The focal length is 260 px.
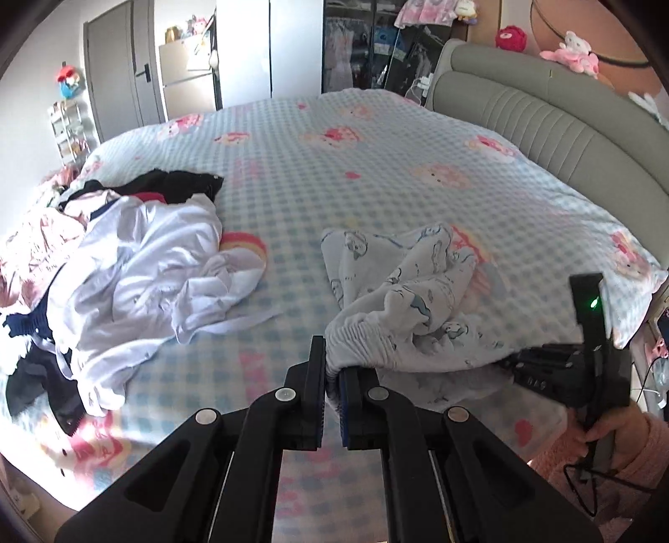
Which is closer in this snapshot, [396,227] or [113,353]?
[113,353]

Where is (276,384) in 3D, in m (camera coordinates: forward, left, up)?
(0.240, 0.053, -0.109)

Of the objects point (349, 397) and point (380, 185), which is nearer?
point (349, 397)

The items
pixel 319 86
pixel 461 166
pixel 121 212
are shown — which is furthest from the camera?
pixel 319 86

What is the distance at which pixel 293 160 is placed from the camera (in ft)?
2.021

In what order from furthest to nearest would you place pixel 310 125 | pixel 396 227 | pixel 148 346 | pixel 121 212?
pixel 310 125
pixel 396 227
pixel 121 212
pixel 148 346

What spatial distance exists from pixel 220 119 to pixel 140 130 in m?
0.466

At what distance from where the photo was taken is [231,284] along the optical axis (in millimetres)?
303

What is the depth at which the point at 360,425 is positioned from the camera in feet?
0.231

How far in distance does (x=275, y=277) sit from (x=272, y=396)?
0.288 m

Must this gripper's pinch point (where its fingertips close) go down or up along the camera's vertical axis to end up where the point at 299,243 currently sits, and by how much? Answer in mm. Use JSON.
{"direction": "up", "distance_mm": 88}

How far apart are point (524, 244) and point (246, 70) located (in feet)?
6.808

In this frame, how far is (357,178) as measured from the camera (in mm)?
551

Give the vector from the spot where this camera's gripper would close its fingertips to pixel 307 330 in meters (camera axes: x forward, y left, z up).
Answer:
(0.163, 0.024, -0.028)

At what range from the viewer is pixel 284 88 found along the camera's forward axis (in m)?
1.603

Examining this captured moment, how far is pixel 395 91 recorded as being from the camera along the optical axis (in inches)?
69.72

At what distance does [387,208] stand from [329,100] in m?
0.845

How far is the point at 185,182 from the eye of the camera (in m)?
0.506

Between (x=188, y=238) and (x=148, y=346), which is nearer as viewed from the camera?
(x=148, y=346)

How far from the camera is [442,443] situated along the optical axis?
0.199 feet

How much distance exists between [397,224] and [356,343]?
383 mm

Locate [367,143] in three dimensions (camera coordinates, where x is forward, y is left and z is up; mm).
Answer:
(739, -125, 426)

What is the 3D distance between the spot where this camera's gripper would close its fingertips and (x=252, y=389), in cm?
14.8

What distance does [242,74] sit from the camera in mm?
1437

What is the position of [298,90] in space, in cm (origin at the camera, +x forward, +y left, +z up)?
(164.3, 23.6, 147.0)

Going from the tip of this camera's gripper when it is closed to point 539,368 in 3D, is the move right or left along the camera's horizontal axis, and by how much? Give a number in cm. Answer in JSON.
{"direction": "right", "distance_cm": 18.1}

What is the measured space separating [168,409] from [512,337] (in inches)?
16.47
